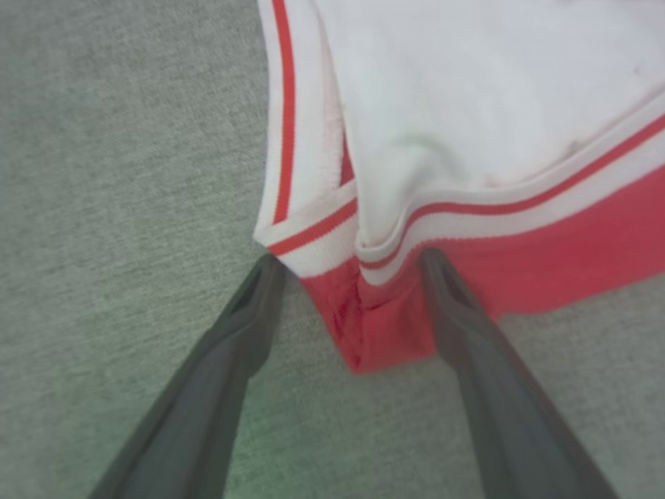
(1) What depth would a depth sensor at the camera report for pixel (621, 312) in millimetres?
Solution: 86
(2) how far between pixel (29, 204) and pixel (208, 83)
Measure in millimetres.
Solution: 64
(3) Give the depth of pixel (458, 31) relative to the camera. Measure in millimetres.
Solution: 91
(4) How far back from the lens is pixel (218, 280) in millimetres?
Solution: 99
